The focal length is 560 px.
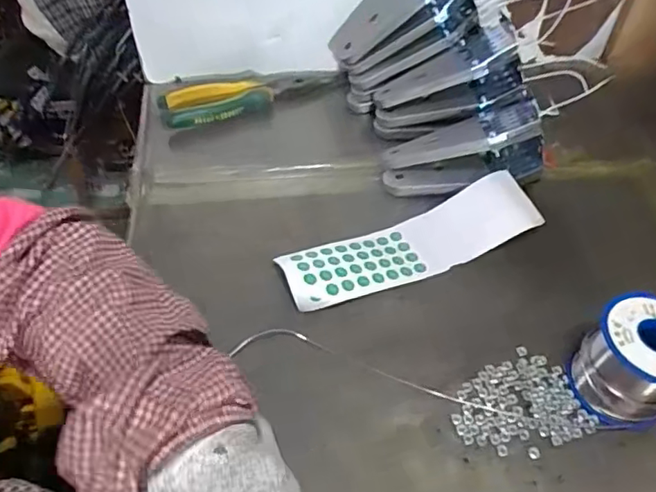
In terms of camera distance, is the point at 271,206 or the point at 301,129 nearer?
the point at 271,206

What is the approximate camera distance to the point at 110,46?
61.2cm

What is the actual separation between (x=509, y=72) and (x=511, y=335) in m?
0.25

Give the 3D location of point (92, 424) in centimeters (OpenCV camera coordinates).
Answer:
(-10.1, 7.7, 23.9)

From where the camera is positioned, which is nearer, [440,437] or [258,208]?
[440,437]

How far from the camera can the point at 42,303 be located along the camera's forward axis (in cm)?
29.1

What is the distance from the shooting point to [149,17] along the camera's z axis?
0.62m

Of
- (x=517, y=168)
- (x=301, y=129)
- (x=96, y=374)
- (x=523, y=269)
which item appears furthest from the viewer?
(x=301, y=129)

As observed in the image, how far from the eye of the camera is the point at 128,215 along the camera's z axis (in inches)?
19.13

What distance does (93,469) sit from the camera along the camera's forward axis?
244mm

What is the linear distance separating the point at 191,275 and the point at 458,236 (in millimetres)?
223

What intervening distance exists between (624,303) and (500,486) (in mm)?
139

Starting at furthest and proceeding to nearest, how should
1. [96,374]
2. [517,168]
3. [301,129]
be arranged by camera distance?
[301,129], [517,168], [96,374]

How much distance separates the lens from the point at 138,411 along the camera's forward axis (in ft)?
0.80

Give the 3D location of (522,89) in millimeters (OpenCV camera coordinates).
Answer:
(182, -146, 519)

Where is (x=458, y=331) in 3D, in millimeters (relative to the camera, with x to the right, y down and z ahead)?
(96, 63, 409)

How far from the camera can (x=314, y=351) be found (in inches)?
15.28

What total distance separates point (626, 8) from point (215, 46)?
46.7cm

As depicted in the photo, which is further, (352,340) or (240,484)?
(352,340)

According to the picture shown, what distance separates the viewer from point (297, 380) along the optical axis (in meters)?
0.37

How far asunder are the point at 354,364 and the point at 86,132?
0.48 metres

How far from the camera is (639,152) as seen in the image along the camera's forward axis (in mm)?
579

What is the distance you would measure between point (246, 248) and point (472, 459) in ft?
0.76
